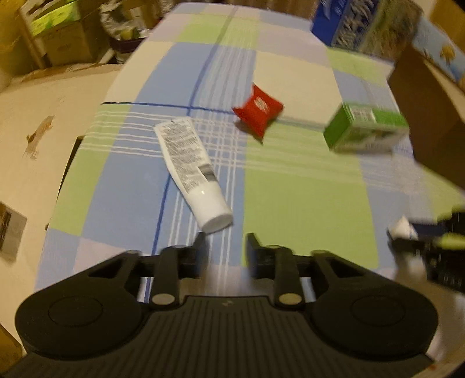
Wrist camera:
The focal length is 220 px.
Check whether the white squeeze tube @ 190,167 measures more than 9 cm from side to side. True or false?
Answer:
False
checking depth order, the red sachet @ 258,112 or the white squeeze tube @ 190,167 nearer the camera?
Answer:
The white squeeze tube is the nearer one.
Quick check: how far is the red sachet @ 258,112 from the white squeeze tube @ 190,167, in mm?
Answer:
approx 98 mm
